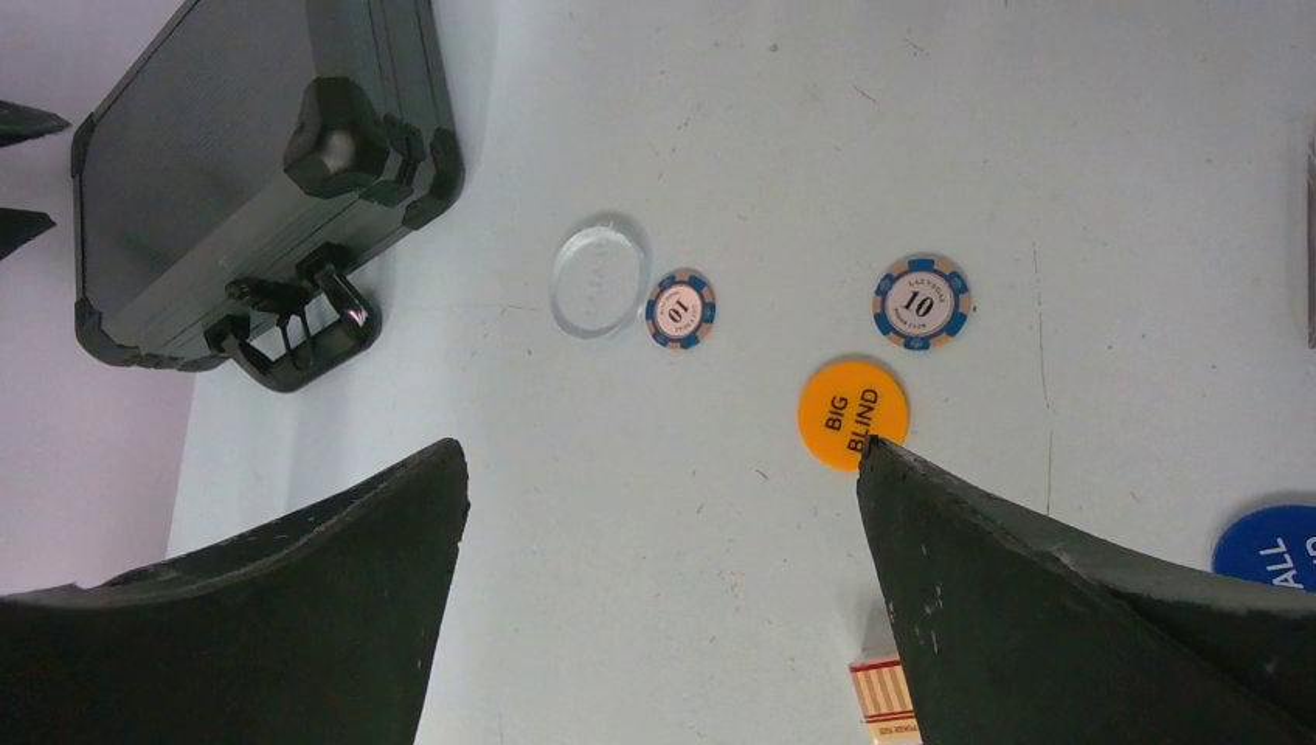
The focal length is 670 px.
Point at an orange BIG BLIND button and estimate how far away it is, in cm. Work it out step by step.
Pixel: (852, 399)
Edge pixels: (804, 442), (898, 384)
Size in pixels = √((898 − 804)² + (442 − 384)²) = 110 px
True size ≈ 4.9 cm
Depth = focal length × true size / size in pixels = 670 × 4.9 / 110 = 29.8 cm
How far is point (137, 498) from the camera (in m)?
0.634
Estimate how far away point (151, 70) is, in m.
0.484
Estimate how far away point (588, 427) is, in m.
0.373
